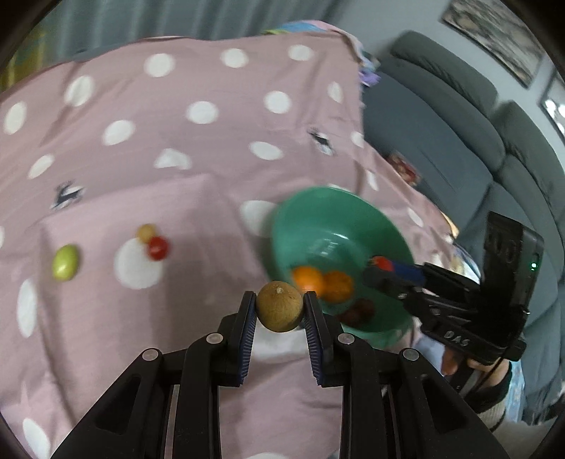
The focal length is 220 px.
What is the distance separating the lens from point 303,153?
48.5cm

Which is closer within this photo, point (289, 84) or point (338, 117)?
point (289, 84)

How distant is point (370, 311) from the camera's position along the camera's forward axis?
26.6 cm

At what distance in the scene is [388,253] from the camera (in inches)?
12.19

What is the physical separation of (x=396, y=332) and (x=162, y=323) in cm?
25.0

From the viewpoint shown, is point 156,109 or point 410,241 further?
point 410,241

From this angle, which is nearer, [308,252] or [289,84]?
[308,252]

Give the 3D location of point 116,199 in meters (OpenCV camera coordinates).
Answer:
(-0.221, -0.056, 0.227)

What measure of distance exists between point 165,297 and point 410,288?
0.243 meters

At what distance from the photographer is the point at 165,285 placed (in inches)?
8.76

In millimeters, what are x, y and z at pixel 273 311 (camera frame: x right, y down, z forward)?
(-4, 36, 107)

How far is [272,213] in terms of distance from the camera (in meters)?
0.335

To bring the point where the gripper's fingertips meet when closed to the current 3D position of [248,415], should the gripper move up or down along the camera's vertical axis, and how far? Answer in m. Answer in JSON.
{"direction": "down", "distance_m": 0.135}

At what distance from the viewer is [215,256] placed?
0.822 feet

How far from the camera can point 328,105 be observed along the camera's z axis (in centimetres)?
52.8

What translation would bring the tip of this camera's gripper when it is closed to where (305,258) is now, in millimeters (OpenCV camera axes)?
(35, -10, 172)

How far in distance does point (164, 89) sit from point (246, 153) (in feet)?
0.875

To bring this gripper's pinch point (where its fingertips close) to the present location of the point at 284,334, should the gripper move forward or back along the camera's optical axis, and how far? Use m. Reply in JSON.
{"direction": "forward", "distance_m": 0.077}

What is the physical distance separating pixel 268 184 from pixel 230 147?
126 millimetres

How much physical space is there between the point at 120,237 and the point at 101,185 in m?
0.117

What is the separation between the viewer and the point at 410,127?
610 mm

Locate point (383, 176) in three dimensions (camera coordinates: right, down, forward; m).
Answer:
(0.336, -0.212, 0.631)

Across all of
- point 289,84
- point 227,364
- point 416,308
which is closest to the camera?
point 227,364

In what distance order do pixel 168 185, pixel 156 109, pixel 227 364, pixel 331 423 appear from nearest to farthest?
pixel 227 364, pixel 331 423, pixel 168 185, pixel 156 109

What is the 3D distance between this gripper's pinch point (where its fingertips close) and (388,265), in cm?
11.2

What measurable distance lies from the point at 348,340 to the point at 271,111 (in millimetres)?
563

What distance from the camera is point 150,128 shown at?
0.347 m
